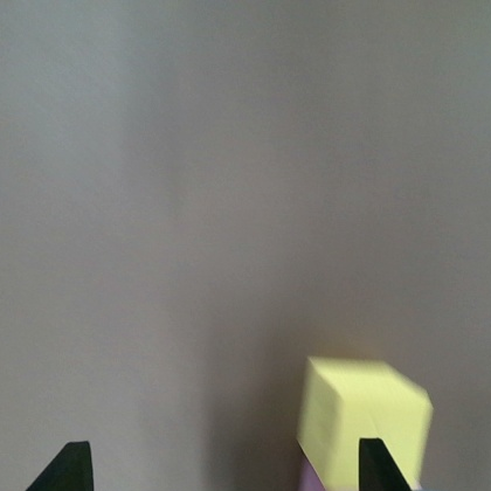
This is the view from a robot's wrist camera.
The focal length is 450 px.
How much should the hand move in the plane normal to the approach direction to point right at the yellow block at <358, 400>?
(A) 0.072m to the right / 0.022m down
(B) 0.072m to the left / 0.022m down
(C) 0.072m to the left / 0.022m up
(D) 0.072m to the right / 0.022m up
A
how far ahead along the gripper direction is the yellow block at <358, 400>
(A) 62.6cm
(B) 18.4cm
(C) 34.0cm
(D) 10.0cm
D
